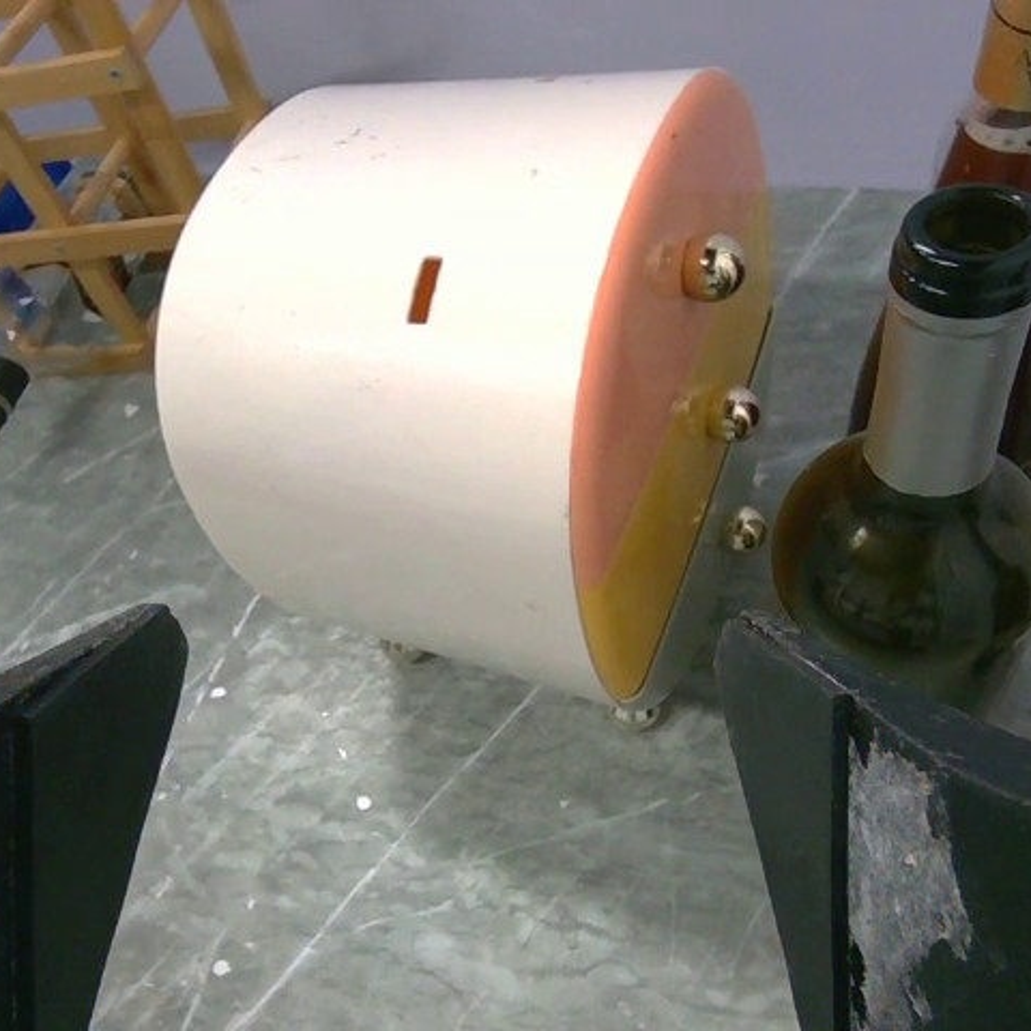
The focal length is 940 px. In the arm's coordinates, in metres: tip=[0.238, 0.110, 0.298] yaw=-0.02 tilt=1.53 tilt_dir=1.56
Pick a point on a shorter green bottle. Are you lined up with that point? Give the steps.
Shorter green bottle: at (918, 505)
Where the gripper would land if lowered vertically: (635, 987)
Offset right in the picture ≈ 0.098 m
Offset up in the picture ≈ 0.066 m
Picture right, in the arm's axes = (cos(yaw), sin(yaw)) = (cos(-0.02), sin(-0.02)) = (1.000, -0.020)
Picture up, in the arm's axes = (-sin(yaw), cos(yaw)) = (0.020, 1.000)
Move = offset right × picture right + offset up × picture up = 0.098 × (1.000, -0.020) + 0.066 × (0.020, 1.000) = (0.099, 0.064) m
Goal = tip + move = (0.238, 0.110) + (0.099, 0.064) = (0.337, 0.174) m
Distance to move = √(0.099² + 0.064²) = 0.118 m
Lined up (within 0.02 m)? 0.118 ≥ 0.02, so no
